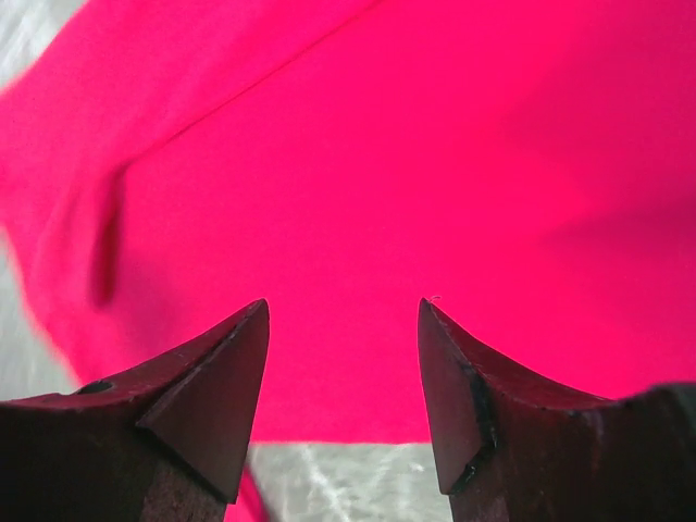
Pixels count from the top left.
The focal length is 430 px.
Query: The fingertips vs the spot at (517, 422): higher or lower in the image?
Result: The fingertips are higher in the image.
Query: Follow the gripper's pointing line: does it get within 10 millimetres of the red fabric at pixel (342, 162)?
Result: No.
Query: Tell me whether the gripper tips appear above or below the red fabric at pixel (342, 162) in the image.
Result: The gripper tips appear below the red fabric at pixel (342, 162) in the image.
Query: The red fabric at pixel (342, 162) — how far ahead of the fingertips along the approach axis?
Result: 11.9 centimetres along the approach axis.
